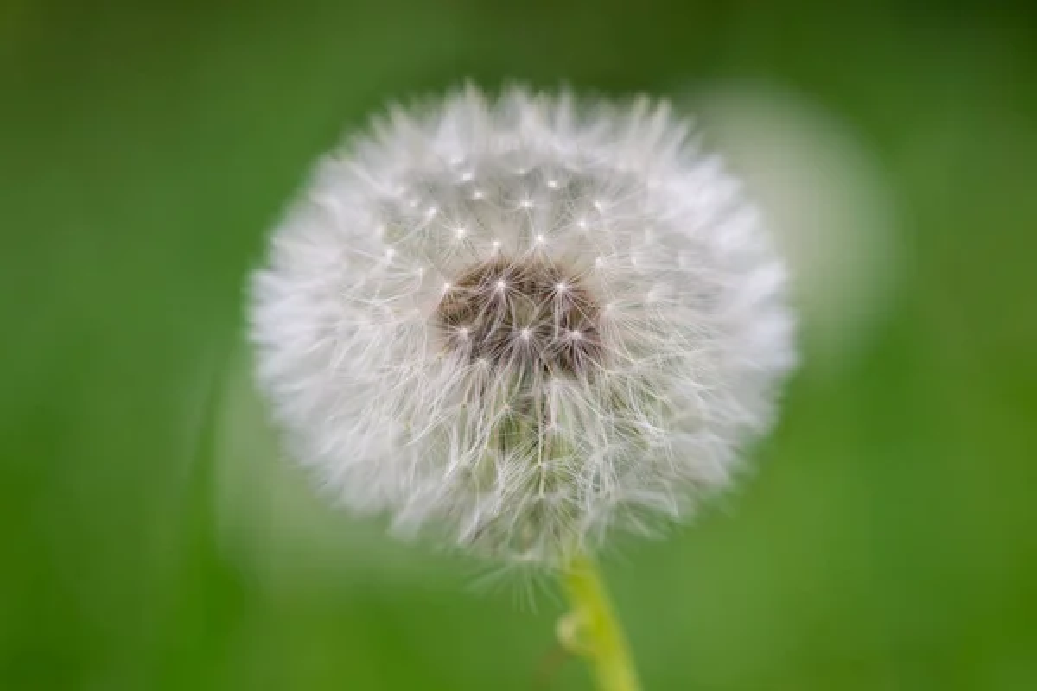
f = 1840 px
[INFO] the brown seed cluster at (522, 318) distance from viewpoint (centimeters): 15.7
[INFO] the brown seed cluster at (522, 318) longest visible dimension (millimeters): 14
